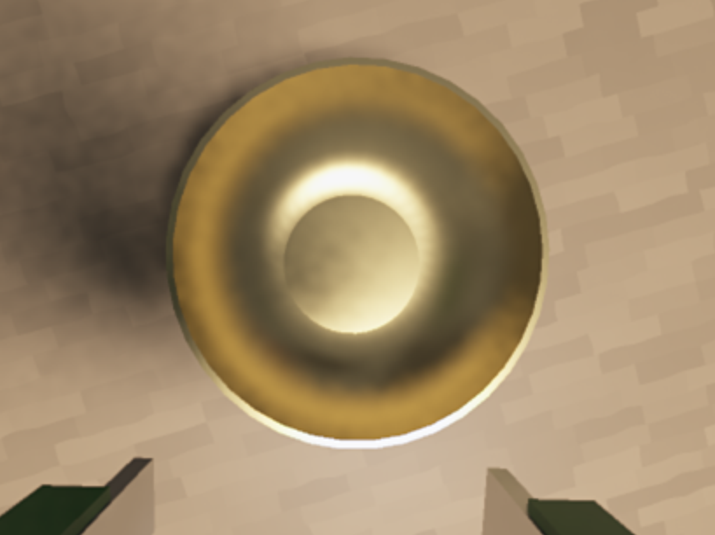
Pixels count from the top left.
Query: closest to fingertips? the surface at 555,100 / the bowl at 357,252
Use a full sentence.
Result: Of the surface at 555,100 and the bowl, the one with less distance to the fingertips is the bowl.
Query: Tell me whether the surface at 705,458 is left or right of the end effector. Use a full sentence.
Result: The side of the gripper that the surface at 705,458 is on is the right.
Query: What is the remaining forward travel for the fingers to reach the surface at 705,458? Use a full sentence.
Result: In the pointing direction, the distance still to close between the jaws and the surface at 705,458 is 0.143 m.
